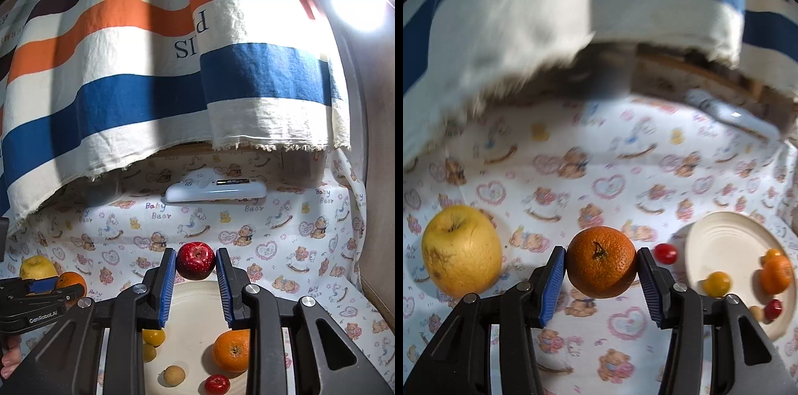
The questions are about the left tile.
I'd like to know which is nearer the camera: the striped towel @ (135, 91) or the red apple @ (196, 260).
The red apple.
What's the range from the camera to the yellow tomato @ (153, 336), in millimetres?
169 mm.
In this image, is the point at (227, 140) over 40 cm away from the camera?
No.
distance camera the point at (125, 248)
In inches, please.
11.1 in.
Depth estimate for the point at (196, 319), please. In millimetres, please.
212 mm.
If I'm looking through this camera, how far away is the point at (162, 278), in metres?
0.083 m.
